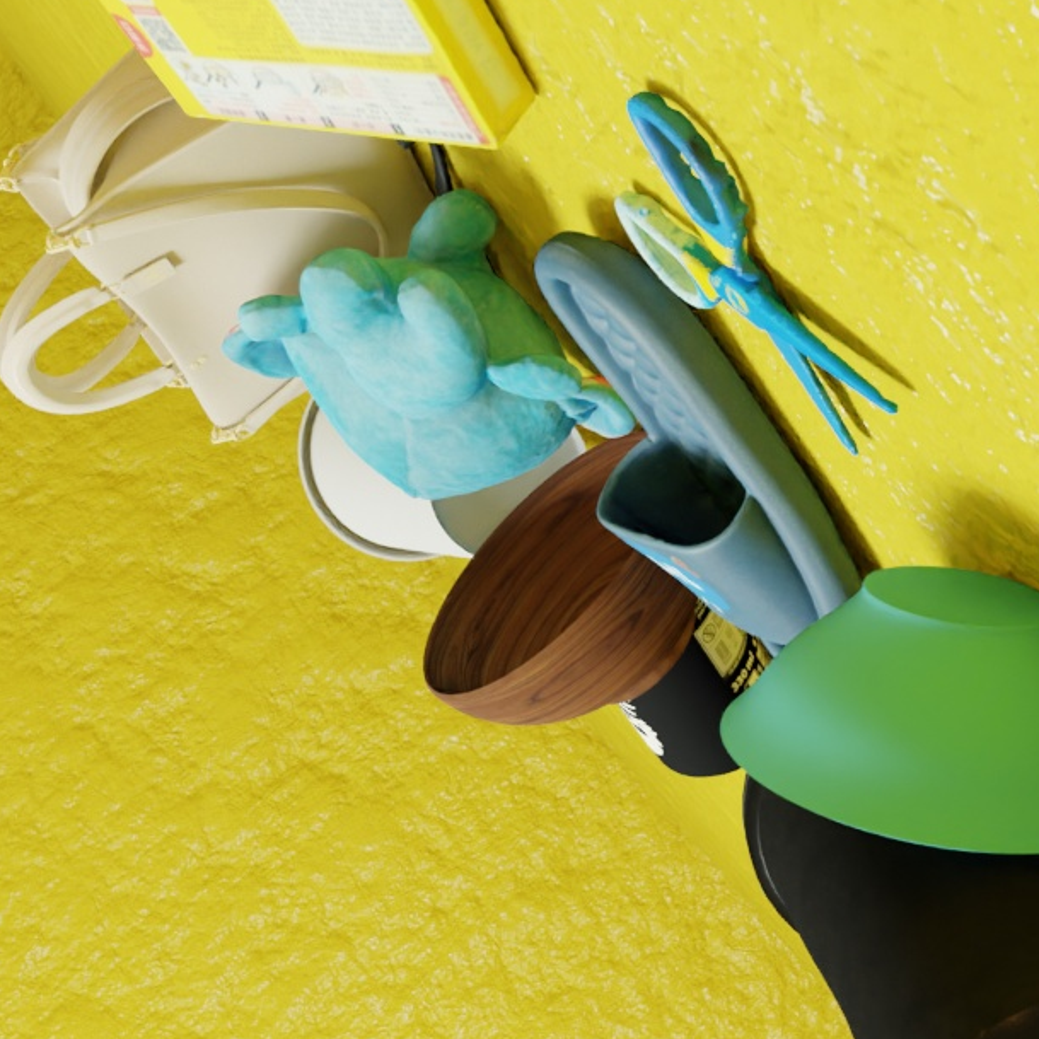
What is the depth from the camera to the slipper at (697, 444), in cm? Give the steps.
Edge pixels: (539, 248), (796, 637)
Real size across the view ≈ 16.7 cm
Size in the image = √((796 − 539)² + (637 − 248)²) = 466 px
Focal length ≈ 1570 px
Distance = focal length × real size / size in the image = 1570 × 16.7 / 466 = 56.3 cm
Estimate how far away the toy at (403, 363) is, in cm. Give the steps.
Edge pixels: (329, 250), (493, 487)
Real size across the view ≈ 11.9 cm
Size in the image = √((493 − 329)² + (487 − 250)²) = 288 px
Distance = focal length × real size / size in the image = 1570 × 11.9 / 288 = 64.9 cm
